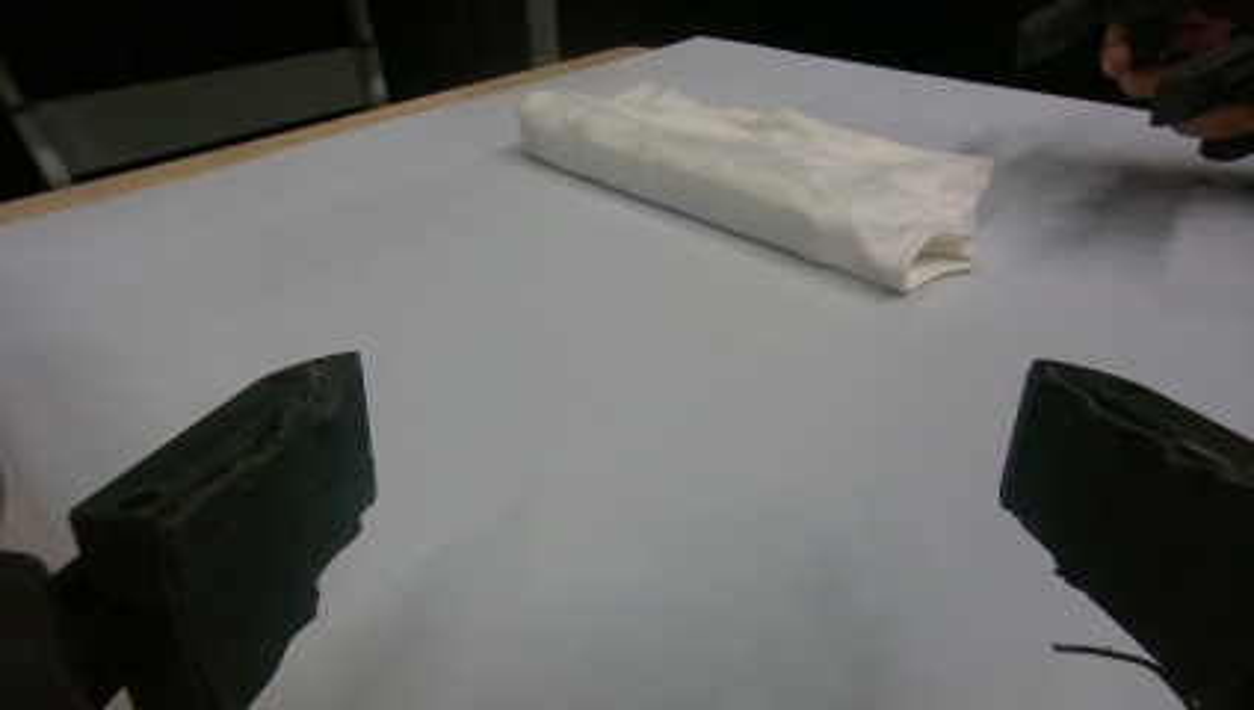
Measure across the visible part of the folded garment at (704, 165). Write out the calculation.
Real size ≈ 26.0 cm
Opposite edges: (519, 119), (975, 233)
Size in the image = √((975 − 519)² + (233 − 119)²) = 470 px
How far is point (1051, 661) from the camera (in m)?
0.145
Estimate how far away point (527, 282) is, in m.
0.279
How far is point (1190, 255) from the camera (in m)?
0.304
